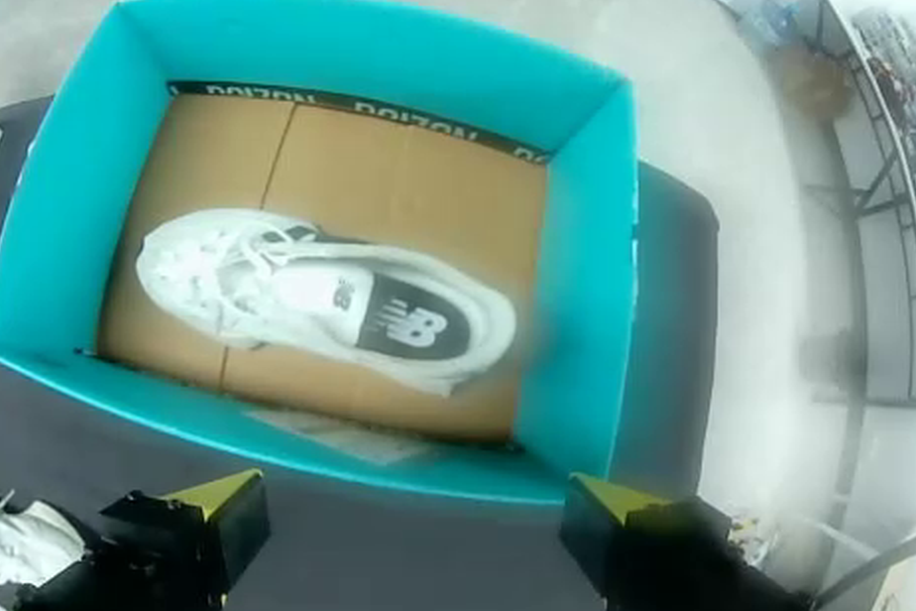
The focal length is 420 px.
**To bring the teal shoebox seen at [441, 66] to the white shoe seen at [250, 278], is the motion to the right or to the left in the image?
1: left
2: right**
1

**Down or up: in the picture, where is the teal shoebox seen at [441, 66] compared with the white shoe seen at [250, 278]?
1: down
2: up**
2

**Is the white shoe seen at [250, 278] wider than what fits between fingers that open to 20 cm?
1: No
2: Yes**
1

